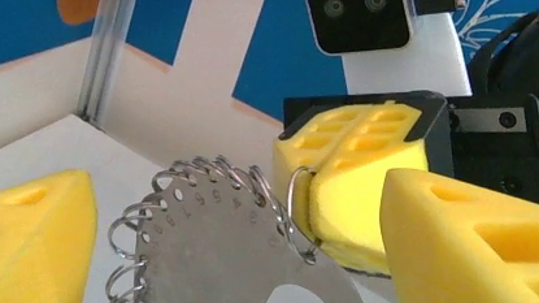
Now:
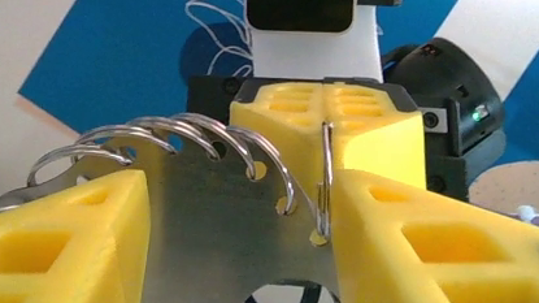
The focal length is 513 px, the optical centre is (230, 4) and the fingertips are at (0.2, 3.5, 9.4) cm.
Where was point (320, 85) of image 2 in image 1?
[369, 107]
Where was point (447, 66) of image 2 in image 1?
out of view
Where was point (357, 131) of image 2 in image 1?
[342, 170]
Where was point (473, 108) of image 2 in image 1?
out of view
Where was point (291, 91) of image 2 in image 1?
[335, 119]
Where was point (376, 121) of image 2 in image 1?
[369, 156]
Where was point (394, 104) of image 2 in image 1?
[409, 131]
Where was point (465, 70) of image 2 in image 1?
out of view
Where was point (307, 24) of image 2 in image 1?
[372, 43]
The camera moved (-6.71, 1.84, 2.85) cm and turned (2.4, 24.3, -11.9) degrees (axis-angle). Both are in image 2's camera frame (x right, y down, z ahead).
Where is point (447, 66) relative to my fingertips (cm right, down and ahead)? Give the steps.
Same point in image 1: out of view, so can't triangulate
Depth ≈ 25.5 cm
Right of the camera = (x - centre x) * depth / focal length = (447 - 230) * 25.5 / 513 = 10.8 cm
Down from the camera = (y - centre y) * depth / focal length = (66 - 4) * 25.5 / 513 = 3.1 cm
From the fingertips = (right, down, depth) - fingertips = (10.8, 3.1, 25.5) - (0.2, 3.5, 9.4) = (10.6, -0.4, 16.1) cm
Between the fingers? no
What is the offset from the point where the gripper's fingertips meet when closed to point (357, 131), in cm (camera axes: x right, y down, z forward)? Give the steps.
Same point in image 1: (342, 170)
Lens distortion: small
With the camera's turn undone = (342, 170) rotated by (-2.4, -24.3, 11.9) degrees = (82, 194)
Parallax in x = 82 - 357 = -275 px
Pixels from centre = 82 - 230 = -148 px
Depth = (focal length * move right - pixels from centre * move ahead) / parallax = (513 * (-6.71) - (-148) * 2.85) / (-275) = (-3442.23 - (-421.8)) / (-275) = -3020.43 / (-275) = 11.0 cm
Right of the camera = (x - centre x) * depth / focal length = (357 - 230) * 11.0 / 513 = 2.7 cm
Down from the camera = (y - centre y) * depth / focal length = (131 - 4) * 11.0 / 513 = 2.7 cm
From the fingertips = (right, down, depth) - fingertips = (2.7, 2.7, 11.0) - (0.2, 3.5, 9.4) = (2.5, -0.8, 1.6) cm
Between the fingers? no
